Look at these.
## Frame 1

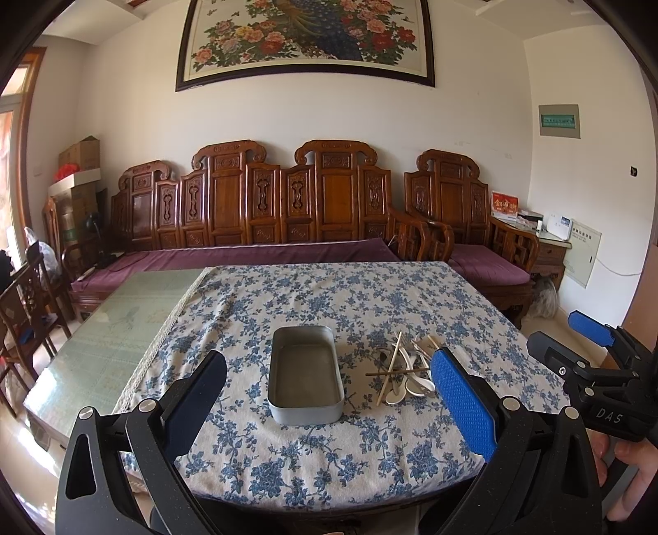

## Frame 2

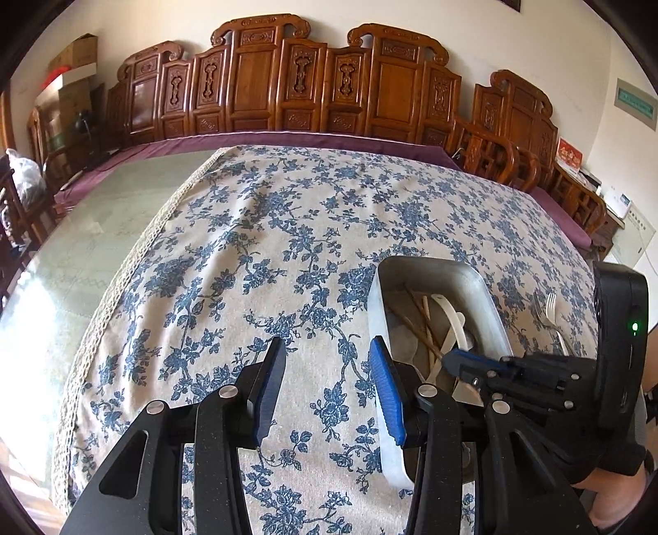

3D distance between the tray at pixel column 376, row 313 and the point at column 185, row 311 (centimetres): 20
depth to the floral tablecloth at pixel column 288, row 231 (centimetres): 34
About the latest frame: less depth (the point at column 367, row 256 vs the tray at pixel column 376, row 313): tray at pixel column 376, row 313
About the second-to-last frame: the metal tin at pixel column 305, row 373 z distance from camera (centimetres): 48
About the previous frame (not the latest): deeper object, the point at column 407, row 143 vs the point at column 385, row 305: point at column 407, row 143
